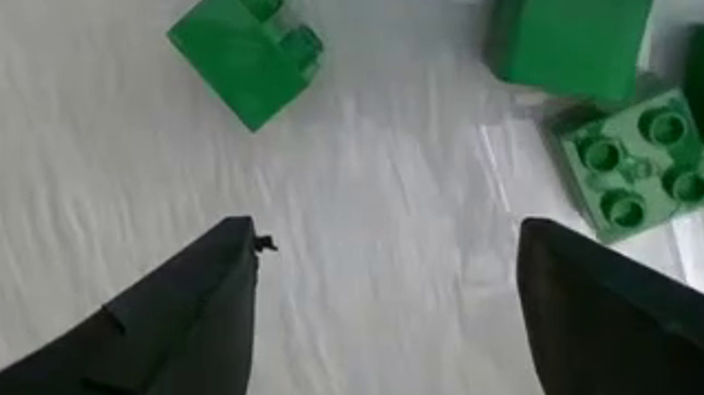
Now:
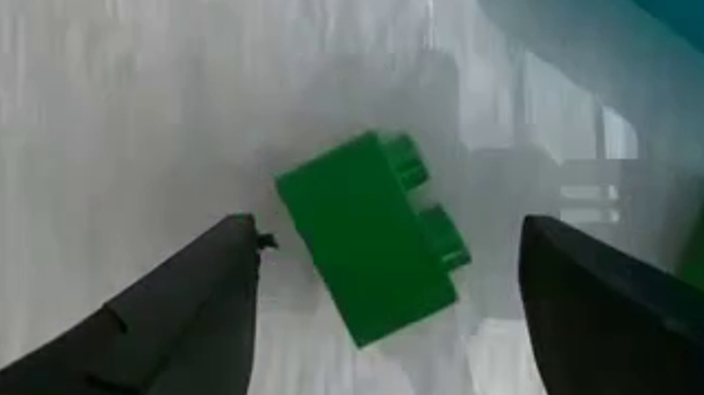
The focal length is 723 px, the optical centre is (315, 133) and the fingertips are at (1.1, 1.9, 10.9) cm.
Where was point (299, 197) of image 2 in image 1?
[187, 43]
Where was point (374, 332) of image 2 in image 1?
[260, 120]
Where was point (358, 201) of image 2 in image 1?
[230, 38]
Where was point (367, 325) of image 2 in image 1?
[255, 117]
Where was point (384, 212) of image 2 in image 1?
[247, 38]
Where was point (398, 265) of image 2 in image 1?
[266, 73]
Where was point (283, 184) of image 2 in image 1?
[173, 35]
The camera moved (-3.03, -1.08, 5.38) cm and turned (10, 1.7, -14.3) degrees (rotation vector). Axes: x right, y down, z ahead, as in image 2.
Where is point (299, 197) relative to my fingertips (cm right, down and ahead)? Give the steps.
Match in image 1: (187, 43)
Lens distortion: small
Corrected for the turn = (187, 43) rotated by (-10, -1.7, 14.3) degrees = (177, 137)
Parallax in x = 177 - 299 = -122 px
Pixels from centre = 177 - 315 = -138 px
Depth = (focal length * move right - pixels from centre * move ahead) / parallax = (723 * (-3.03) - (-138) * 5.38) / (-122) = (-2190.69 - (-742.44)) / (-122) = -1448.25 / (-122) = 11.9 cm
Right of the camera = (x - centre x) * depth / focal length = (299 - 315) * 11.9 / 723 = -0.3 cm
Down from the camera = (y - centre y) * depth / focal length = (197 - 133) * 11.9 / 723 = 1.1 cm
From the fingertips = (right, down, depth) - fingertips = (-0.3, 1.1, 11.9) - (1.1, 1.9, 10.9) = (-1.4, -0.8, 1.0) cm
Is that point where the fingertips would close? maybe
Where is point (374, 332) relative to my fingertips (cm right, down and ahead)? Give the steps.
Match in image 1: (260, 120)
Lens distortion: small
Corrected for the turn = (260, 120) rotated by (-10, -1.7, 14.3) degrees = (227, 230)
Parallax in x = 227 - 374 = -147 px
Pixels from centre = 227 - 315 = -88 px
Depth = (focal length * move right - pixels from centre * move ahead) / parallax = (723 * (-3.03) - (-88) * 5.38) / (-147) = (-2190.69 - (-473.44)) / (-147) = -1717.25 / (-147) = 11.7 cm
Right of the camera = (x - centre x) * depth / focal length = (374 - 315) * 11.7 / 723 = 1.0 cm
Down from the camera = (y - centre y) * depth / focal length = (332 - 133) * 11.7 / 723 = 3.2 cm
From the fingertips = (right, down, depth) - fingertips = (1.0, 3.2, 11.7) - (1.1, 1.9, 10.9) = (-0.1, 1.3, 0.8) cm
Is that point where the fingertips would close? maybe
